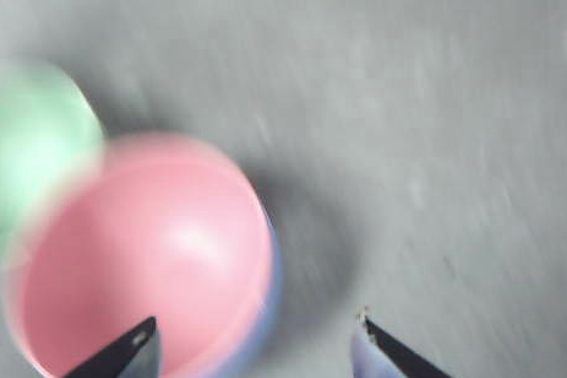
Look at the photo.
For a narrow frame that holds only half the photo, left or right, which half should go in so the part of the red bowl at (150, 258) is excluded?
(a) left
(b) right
(b) right
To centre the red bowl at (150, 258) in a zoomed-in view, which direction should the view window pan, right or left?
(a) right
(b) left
(b) left
